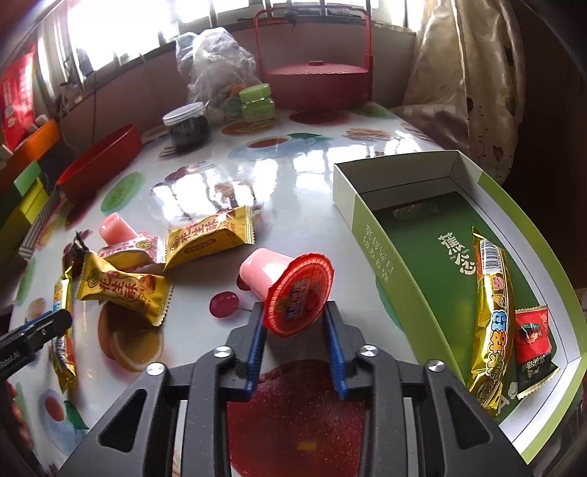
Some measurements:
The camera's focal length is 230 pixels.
closest between the pink jelly cup at x=290, y=290 and the red basket at x=317, y=82: pink jelly cup
distance from camera to pixel x=231, y=113 (m): 0.35
measured depth of pixel x=159, y=307 (m): 0.14
